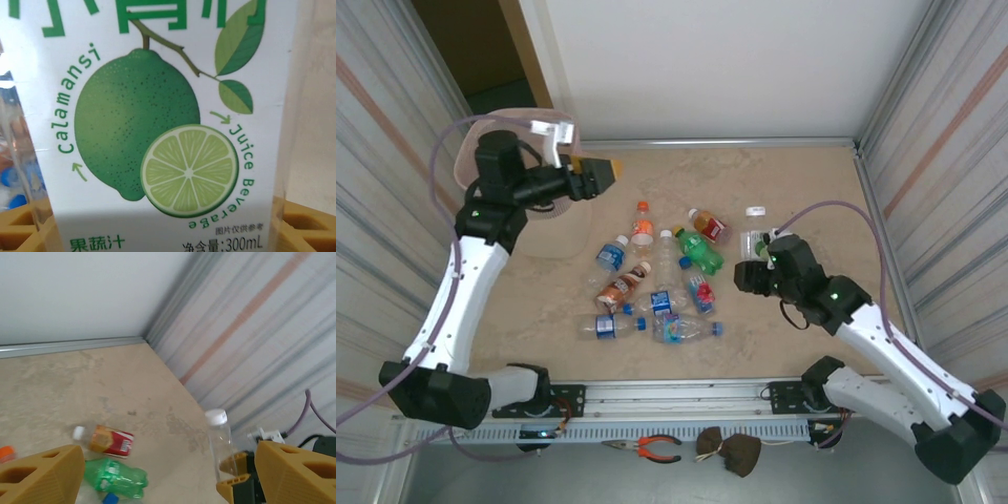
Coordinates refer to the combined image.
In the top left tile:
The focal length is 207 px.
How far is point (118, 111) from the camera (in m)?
0.045
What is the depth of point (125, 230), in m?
0.052
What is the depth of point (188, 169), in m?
0.049
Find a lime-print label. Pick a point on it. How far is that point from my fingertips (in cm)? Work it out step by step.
Where the fingertips would meet: pixel (168, 199), depth ≈ 9.4 cm
Lime-print label: pixel (157, 131), depth ≈ 4.6 cm
Forward = object depth - fingertip depth = 4.6 - 9.4 = -4.8 cm
Right of the fingertips ≈ -0.3 cm
Down from the fingertips ≈ -3.2 cm
Straight-line distance = √(forward² + right² + down²) = √((-4.8)² + (-0.3)² + (-3.2)²) = 5.8 cm
